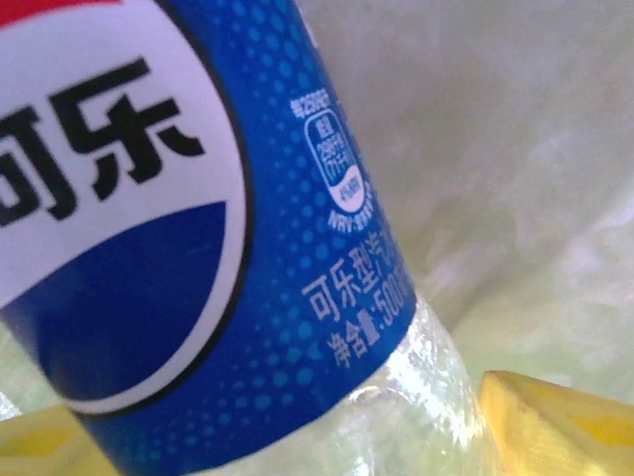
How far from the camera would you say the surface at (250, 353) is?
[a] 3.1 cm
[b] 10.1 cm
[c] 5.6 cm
c
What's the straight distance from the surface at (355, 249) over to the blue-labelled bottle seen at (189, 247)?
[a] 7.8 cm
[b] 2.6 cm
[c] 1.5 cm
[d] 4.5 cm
b
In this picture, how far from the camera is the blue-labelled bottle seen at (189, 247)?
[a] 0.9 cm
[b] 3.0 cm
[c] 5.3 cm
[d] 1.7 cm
c
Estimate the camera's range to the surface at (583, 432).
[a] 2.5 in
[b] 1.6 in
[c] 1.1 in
a
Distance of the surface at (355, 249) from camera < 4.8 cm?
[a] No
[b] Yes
a
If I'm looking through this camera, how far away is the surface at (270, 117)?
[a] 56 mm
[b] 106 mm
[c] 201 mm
a
